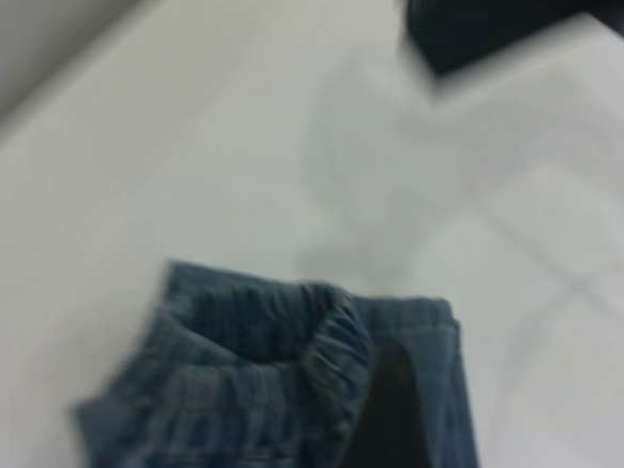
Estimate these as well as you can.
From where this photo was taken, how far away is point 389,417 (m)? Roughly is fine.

0.10m

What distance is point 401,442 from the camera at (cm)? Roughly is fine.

9cm

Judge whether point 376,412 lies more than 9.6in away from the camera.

nope

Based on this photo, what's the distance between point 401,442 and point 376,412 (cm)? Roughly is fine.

1cm

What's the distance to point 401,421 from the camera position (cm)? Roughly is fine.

10cm

